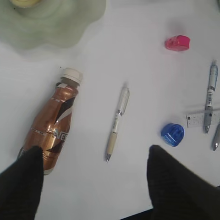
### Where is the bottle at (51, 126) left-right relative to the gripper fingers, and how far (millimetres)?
left by 61 millimetres

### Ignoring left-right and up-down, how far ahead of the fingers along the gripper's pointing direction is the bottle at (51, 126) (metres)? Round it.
0.19 metres

